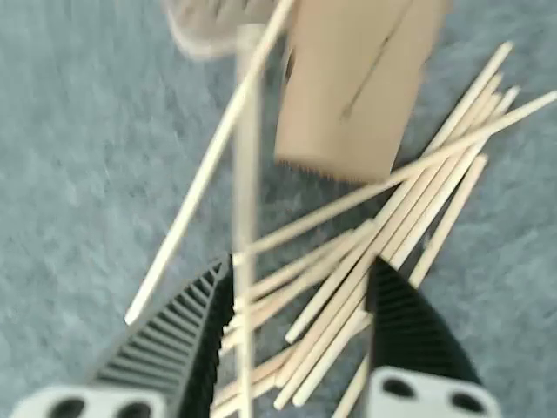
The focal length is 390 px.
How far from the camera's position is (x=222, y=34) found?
182 millimetres

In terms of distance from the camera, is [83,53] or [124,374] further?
[83,53]

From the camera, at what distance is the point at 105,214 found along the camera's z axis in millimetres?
186

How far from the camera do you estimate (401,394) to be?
74mm

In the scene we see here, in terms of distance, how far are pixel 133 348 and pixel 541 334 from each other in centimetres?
18.2

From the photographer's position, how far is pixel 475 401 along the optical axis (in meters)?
0.071

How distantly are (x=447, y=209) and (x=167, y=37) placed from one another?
151 millimetres

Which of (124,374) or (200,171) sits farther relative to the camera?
(200,171)

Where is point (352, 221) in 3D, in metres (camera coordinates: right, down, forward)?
(0.038, 0.007, 0.181)

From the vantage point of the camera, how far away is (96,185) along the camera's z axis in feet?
0.610

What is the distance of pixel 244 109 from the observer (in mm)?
182

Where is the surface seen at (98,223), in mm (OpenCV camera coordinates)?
(-80, 8, 186)

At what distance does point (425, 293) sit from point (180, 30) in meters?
0.164

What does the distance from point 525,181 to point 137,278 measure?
182 millimetres

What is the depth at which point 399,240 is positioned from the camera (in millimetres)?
178

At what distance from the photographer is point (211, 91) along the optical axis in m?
0.183

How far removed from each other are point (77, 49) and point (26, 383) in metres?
0.161

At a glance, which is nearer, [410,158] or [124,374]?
[124,374]

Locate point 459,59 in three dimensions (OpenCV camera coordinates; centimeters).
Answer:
(8.4, -6.5, 17.7)

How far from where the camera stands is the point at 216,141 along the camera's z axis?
0.601 feet

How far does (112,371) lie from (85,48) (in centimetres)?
15.9
